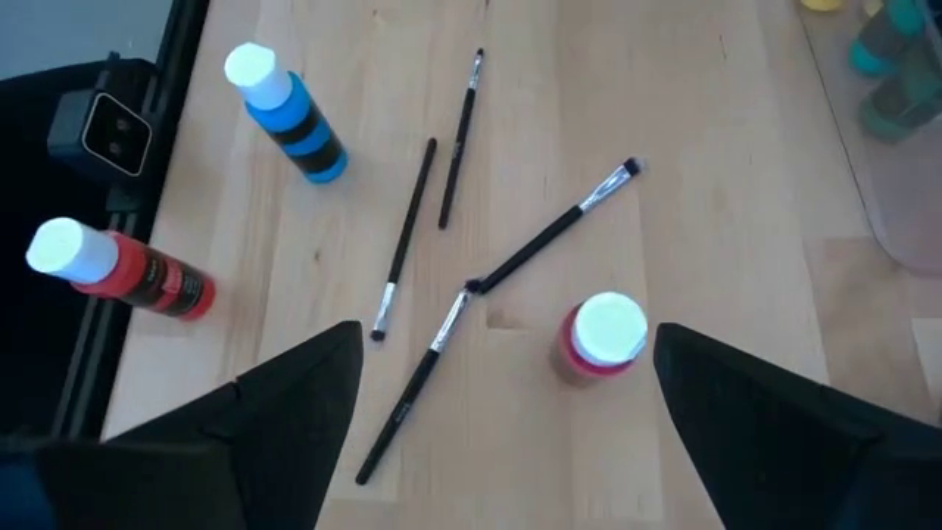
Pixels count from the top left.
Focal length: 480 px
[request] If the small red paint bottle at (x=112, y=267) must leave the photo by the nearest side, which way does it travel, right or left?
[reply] left
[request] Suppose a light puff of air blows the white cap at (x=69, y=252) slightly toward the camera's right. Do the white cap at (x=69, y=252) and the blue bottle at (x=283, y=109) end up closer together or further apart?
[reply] closer together
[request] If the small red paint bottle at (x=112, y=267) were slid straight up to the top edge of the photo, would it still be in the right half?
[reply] no
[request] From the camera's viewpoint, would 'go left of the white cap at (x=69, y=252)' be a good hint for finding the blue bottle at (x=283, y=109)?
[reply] no
